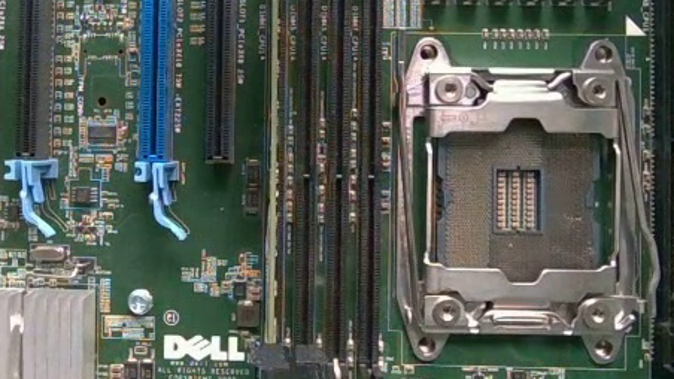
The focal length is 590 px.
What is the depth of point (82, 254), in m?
0.19
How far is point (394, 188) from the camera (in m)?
0.19
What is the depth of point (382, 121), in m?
0.19
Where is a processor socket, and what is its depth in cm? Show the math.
Position in the image: (516, 202)
Edges: (517, 335), (520, 69)
Apparent span = sqrt((520 - 517)^2 + (335 - 69)^2) = 266 px
True span ≈ 8.4 cm
Distance = focal length * true span / apparent span = 590 * 8.4 / 266 = 18.6 cm
